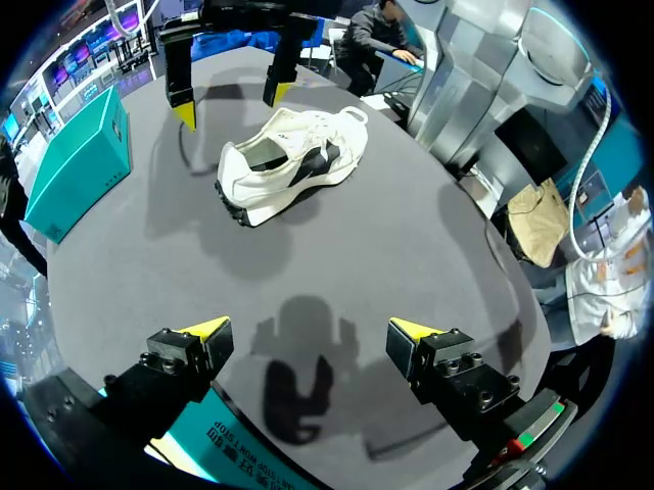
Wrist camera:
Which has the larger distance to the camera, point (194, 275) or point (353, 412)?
Point (194, 275)
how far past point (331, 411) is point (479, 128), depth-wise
Roughly 29.6 cm
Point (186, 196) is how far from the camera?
Roughly 31.5 cm
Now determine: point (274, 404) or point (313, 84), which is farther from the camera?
Point (313, 84)
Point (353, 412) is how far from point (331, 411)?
Roughly 3.0 cm
